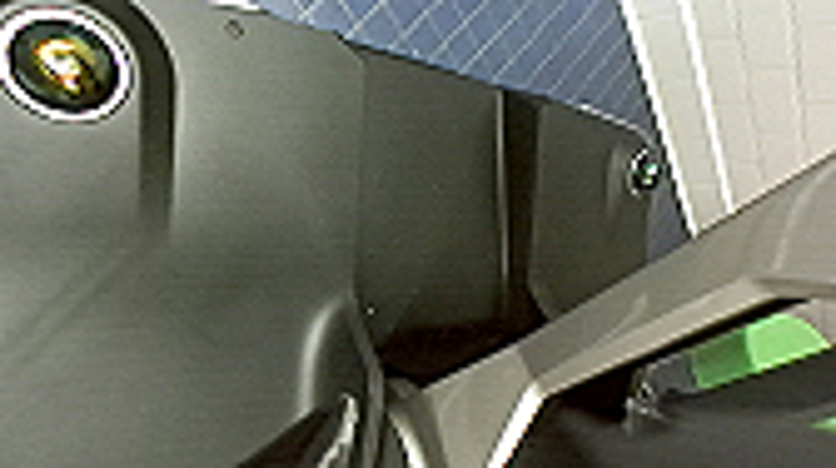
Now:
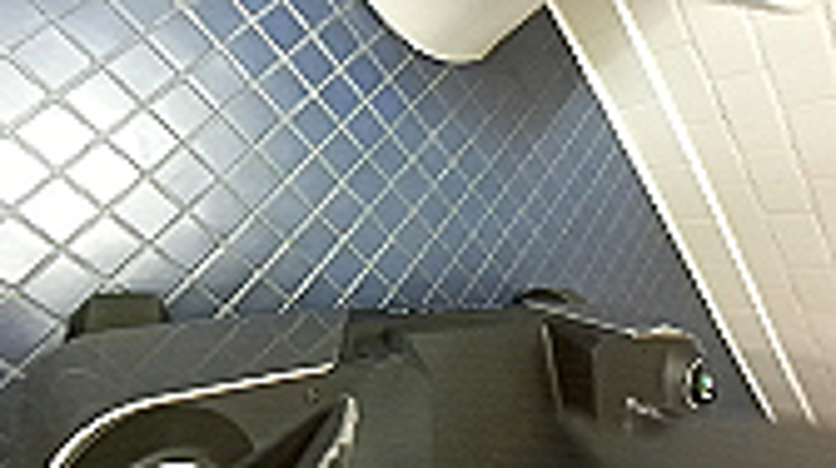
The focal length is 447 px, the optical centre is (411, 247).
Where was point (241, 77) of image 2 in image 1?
out of view
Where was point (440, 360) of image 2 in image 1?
[396, 82]
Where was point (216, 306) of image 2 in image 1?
hidden
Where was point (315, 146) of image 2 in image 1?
out of view
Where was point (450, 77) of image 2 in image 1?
out of view
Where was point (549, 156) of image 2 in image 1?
out of view
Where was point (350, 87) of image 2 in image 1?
out of view
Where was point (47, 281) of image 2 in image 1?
out of view
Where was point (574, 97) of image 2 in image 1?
out of view
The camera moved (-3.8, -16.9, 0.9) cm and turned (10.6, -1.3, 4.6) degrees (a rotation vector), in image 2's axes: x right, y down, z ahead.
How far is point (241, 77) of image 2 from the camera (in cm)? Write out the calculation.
Match in image 1: out of view, so can't triangulate
Depth ≈ 51.0 cm
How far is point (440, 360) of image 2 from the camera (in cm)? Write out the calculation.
Match in image 1: (396, 82)
Lens distortion: small
Without the rotation = (396, 82) rotated by (-10.6, 1.3, -4.6) degrees = (397, 172)
Shift in y = 172 − 360 = -188 px
Pixels from centre = 172 − 247 = -75 px
Depth = (focal length × move down − pixels from centre × move ahead) / shift = (447 × (-16.9) − (-75) × 0.9) / (-188) = (-7554.3 − (-67.5)) / (-188) = -7486.8 / (-188) = 39.8 cm
